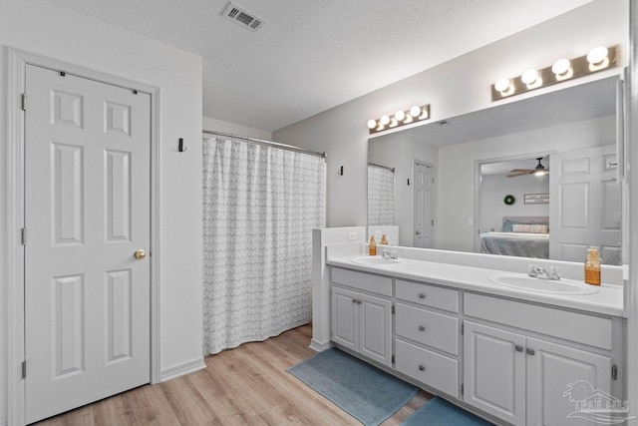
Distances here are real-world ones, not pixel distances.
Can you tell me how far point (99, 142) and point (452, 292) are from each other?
7.95 ft

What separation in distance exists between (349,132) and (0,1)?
2.63m

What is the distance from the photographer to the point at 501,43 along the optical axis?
2172mm

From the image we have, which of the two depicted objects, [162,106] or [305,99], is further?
[305,99]

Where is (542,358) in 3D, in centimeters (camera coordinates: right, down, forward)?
(112, 73, 153)

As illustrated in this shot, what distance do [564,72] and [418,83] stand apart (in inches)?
41.2

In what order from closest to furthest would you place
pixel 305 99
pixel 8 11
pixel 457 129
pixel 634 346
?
pixel 634 346, pixel 8 11, pixel 457 129, pixel 305 99

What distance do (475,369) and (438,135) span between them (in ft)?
5.65

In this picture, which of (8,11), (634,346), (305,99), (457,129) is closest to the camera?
(634,346)

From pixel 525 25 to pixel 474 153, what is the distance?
0.86 metres

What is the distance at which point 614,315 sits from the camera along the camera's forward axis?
135cm

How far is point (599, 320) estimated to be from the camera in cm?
139

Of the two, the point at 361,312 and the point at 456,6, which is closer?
the point at 456,6

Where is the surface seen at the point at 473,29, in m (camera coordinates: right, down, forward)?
(1.04, -1.24, 2.07)

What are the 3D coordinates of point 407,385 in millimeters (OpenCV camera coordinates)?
(619, 1210, 2146)

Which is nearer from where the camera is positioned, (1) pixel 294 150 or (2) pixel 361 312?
(2) pixel 361 312

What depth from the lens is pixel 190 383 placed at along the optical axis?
2199mm

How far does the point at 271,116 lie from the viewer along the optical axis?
3.73m

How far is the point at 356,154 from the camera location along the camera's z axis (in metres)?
3.21

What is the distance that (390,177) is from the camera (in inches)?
113

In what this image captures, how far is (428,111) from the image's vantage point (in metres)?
2.59

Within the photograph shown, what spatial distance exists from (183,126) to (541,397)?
2.78 meters

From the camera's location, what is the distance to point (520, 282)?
6.17ft
